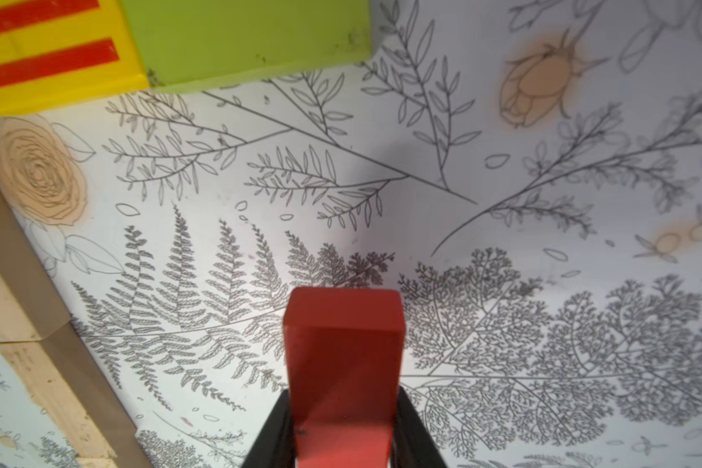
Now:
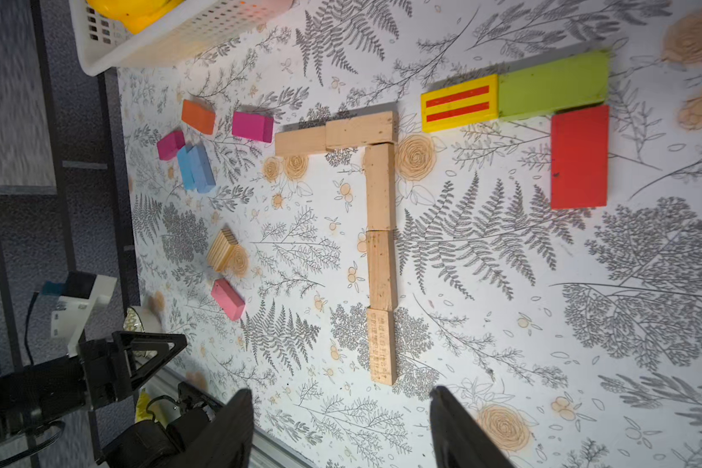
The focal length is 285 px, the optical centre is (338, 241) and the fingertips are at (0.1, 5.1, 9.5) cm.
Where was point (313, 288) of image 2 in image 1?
out of view
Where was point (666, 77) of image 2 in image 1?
out of view
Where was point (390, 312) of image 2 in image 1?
[118, 455]
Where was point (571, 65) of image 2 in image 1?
out of view
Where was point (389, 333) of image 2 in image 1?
out of view
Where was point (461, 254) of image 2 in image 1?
[203, 351]
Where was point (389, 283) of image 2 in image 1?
[92, 420]
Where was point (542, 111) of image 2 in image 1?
[254, 72]
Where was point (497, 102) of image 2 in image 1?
[133, 43]
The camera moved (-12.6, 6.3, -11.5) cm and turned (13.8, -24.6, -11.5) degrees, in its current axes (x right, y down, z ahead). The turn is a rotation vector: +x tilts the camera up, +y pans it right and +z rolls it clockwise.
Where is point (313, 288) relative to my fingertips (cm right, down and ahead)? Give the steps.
Match in image 1: out of view, so can't triangulate
Depth: about 35.2 cm
Right of the camera: about -3.1 cm
Down from the camera: about 5.5 cm
From the fingertips = (right, down, depth) - fingertips = (-3.1, 5.5, 35.2) - (0.1, 5.1, 9.5) = (-3.2, 0.4, 25.7) cm
If I closed now, would that point be between the fingertips? no
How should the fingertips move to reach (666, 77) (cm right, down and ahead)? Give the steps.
Match in image 1: out of view, so can't triangulate
Depth: about 17.6 cm
Right of the camera: about 20.3 cm
Down from the camera: about -9.6 cm
From the fingertips = (right, down, depth) - fingertips = (20.3, -9.6, 17.6) - (0.1, 5.1, 9.5) = (20.2, -14.7, 8.1) cm
If I closed now, would that point be between the fingertips? no
